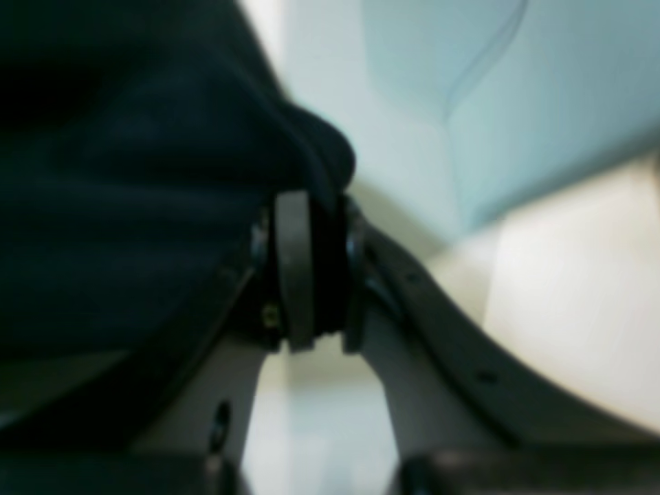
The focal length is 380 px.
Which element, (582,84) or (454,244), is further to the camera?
(454,244)

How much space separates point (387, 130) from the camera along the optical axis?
276 mm

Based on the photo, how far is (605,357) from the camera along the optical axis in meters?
0.27

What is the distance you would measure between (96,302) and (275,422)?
109mm

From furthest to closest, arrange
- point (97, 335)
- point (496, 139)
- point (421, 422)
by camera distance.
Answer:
point (496, 139)
point (97, 335)
point (421, 422)

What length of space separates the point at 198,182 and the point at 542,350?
0.798 ft

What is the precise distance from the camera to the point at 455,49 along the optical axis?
0.908 feet

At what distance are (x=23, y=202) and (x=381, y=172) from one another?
20.7 cm

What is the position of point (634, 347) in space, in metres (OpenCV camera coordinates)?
(0.221, 0.073, 0.276)

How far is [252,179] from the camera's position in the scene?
21.3cm

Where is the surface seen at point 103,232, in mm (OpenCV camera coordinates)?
(-115, -8, 188)

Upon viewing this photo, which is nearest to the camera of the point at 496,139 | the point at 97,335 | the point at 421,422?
the point at 421,422

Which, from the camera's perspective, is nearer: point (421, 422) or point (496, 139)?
point (421, 422)

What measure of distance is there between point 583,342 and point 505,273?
0.07m

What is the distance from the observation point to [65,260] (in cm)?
18.1

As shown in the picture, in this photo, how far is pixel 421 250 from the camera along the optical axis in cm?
25.4

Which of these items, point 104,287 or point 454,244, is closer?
point 104,287

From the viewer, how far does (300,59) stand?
27.7 centimetres

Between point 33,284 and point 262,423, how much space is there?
13.1 centimetres

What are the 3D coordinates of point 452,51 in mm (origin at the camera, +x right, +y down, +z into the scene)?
(91, -145, 281)

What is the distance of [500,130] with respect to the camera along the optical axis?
0.23 meters

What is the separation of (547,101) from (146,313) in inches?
9.11

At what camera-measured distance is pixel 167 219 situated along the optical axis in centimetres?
19.7
